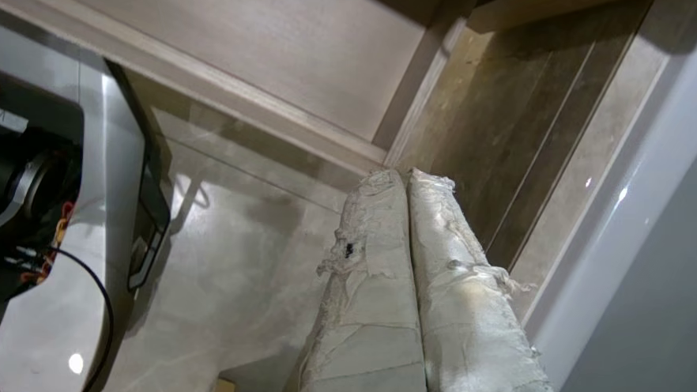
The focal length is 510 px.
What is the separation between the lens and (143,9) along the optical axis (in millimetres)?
649

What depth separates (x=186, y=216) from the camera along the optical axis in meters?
1.038

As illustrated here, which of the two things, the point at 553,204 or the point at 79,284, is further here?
the point at 79,284

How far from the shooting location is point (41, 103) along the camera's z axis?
73.4 centimetres

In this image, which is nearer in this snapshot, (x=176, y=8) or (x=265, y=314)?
(x=176, y=8)

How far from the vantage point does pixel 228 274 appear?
1078 mm

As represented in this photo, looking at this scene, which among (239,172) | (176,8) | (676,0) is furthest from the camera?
(239,172)

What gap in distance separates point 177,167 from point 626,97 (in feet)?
2.650

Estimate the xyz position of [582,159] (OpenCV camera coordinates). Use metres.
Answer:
(0.237, -0.037, 0.501)

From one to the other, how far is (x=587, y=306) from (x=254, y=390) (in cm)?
83.9

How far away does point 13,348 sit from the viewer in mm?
788

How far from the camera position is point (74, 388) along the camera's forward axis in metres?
0.816

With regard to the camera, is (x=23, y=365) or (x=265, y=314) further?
(x=265, y=314)

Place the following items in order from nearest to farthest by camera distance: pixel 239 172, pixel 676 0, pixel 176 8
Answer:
1. pixel 676 0
2. pixel 176 8
3. pixel 239 172

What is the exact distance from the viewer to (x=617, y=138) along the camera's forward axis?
501 millimetres

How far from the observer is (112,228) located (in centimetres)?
78.6

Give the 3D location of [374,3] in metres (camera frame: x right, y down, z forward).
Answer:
(0.037, -0.265, 0.708)

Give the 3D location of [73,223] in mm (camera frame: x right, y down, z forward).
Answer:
(-414, 42, 767)

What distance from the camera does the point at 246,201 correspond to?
3.465ft

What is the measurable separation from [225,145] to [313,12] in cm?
41.4

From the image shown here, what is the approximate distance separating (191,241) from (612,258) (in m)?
0.806

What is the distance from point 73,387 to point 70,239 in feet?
0.828

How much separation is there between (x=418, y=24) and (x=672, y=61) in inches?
13.41
